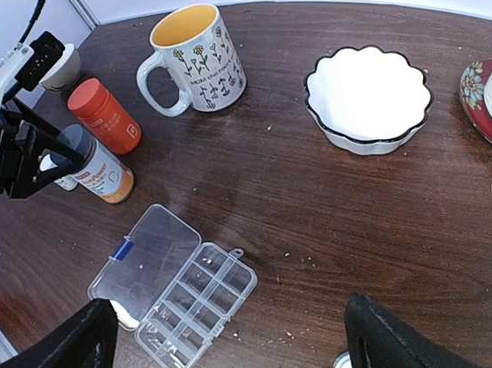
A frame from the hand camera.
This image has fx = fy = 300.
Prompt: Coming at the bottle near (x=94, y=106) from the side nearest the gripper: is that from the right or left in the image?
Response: right

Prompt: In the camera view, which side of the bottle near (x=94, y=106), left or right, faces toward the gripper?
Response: right

